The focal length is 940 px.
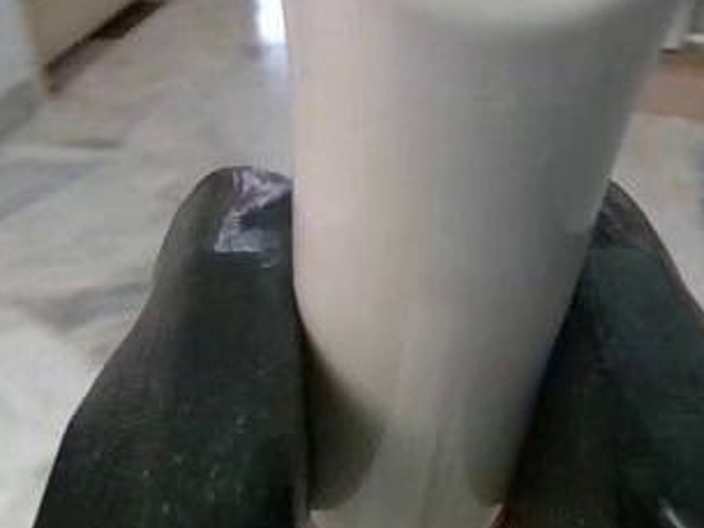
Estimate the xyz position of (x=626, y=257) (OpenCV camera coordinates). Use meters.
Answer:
(0.023, -0.001, 0.079)

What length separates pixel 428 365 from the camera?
6.9 cm

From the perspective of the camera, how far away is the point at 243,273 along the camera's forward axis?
2.91 inches

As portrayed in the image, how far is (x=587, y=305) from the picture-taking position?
7.4cm

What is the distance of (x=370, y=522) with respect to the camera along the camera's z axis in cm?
8.5

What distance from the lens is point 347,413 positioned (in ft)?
0.246

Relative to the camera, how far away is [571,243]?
0.064m

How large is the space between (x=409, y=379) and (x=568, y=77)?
26 mm

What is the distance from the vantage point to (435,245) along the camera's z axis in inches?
2.41

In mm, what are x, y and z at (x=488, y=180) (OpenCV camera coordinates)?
(8, -5, 58)

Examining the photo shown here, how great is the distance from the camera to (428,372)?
0.227ft

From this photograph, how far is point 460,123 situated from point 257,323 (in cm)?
2.3
